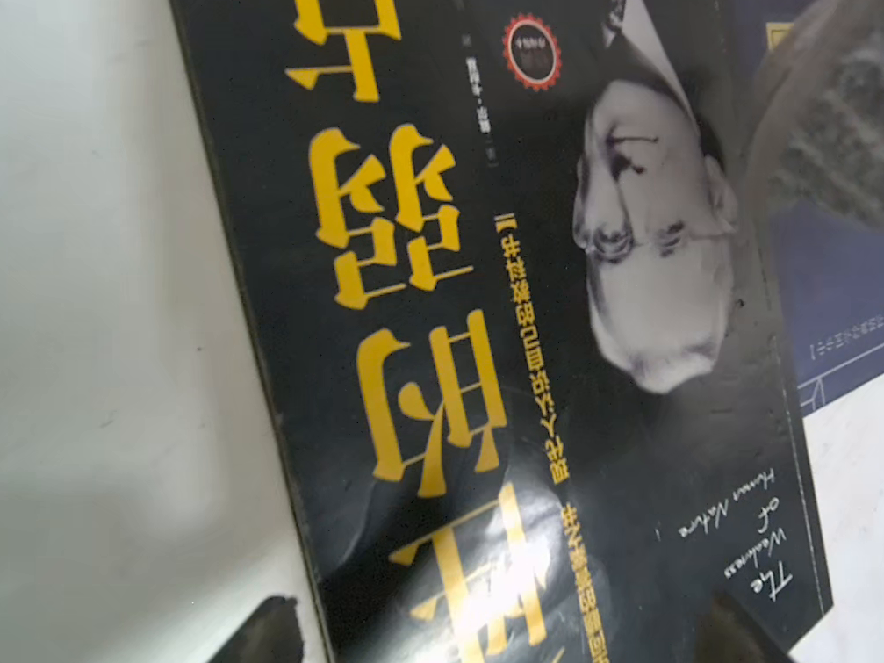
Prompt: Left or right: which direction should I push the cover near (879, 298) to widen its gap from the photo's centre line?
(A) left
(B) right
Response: B

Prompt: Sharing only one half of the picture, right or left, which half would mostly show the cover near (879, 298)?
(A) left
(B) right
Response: B

